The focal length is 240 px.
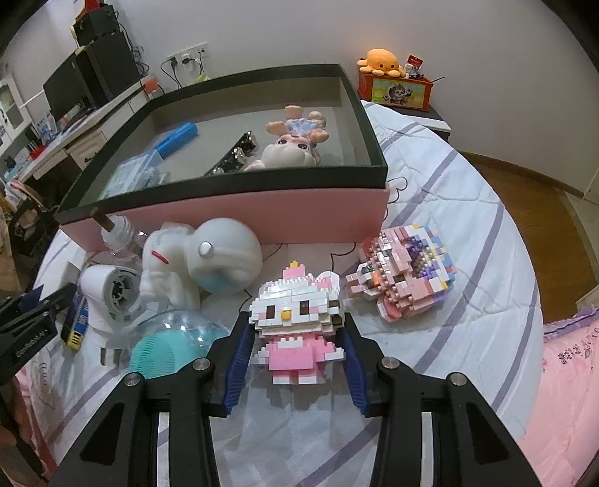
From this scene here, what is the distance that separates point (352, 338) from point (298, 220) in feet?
0.236

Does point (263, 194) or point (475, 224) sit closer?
point (263, 194)

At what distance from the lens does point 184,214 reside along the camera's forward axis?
5.09 inches

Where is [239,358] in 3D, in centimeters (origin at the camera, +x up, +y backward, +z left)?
(-4.3, -8.1, 2.3)

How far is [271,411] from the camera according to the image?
98mm

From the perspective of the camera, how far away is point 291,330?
94 mm

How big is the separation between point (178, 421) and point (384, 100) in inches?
46.50

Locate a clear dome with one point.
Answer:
(170,342)

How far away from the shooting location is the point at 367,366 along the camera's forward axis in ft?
0.238

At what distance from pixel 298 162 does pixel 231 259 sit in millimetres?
77

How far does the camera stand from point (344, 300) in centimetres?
12.8

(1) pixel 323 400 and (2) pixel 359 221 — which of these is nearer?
(1) pixel 323 400

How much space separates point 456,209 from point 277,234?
138 millimetres

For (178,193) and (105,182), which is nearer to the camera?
(178,193)

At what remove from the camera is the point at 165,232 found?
0.400 feet

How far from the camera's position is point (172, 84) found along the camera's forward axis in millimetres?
974

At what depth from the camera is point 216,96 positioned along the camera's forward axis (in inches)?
10.57

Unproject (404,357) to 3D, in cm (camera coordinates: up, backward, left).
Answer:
(-5.8, -10.6, -5.5)
